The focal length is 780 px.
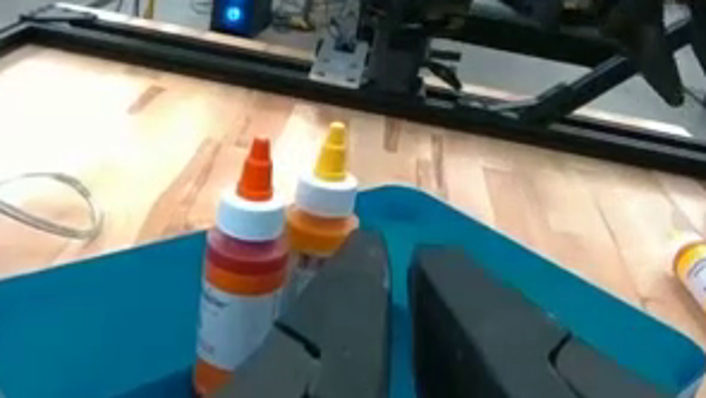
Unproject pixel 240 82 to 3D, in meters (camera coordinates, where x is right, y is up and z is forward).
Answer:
(-0.130, 0.134, 0.884)

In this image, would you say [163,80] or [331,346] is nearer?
[331,346]

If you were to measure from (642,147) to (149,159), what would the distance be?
58.3cm

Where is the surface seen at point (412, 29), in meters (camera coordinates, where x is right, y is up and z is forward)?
(0.060, 0.172, 0.778)

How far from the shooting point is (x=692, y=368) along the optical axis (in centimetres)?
34.2

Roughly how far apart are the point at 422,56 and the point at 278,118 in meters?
0.180

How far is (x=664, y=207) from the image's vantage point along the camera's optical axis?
0.795 metres

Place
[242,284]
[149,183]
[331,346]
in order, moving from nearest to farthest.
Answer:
[331,346] < [242,284] < [149,183]

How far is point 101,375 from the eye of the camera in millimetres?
353

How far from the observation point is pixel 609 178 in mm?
836

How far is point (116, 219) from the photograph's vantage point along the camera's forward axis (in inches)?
22.24

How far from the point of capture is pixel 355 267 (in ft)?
0.299

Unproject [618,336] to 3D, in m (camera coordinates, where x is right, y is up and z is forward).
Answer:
(0.126, -0.065, 0.377)

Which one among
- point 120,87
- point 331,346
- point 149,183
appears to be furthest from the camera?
point 120,87

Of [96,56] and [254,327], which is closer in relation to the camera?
[254,327]

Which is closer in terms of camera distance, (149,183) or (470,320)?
(470,320)

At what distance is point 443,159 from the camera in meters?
0.792

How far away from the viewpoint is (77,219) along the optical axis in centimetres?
55.2

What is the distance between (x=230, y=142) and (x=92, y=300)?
403 millimetres

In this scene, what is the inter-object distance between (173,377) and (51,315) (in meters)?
0.078

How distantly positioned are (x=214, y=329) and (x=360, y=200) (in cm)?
12.9

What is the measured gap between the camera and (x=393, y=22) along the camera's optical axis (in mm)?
778

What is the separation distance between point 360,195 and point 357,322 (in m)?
0.365
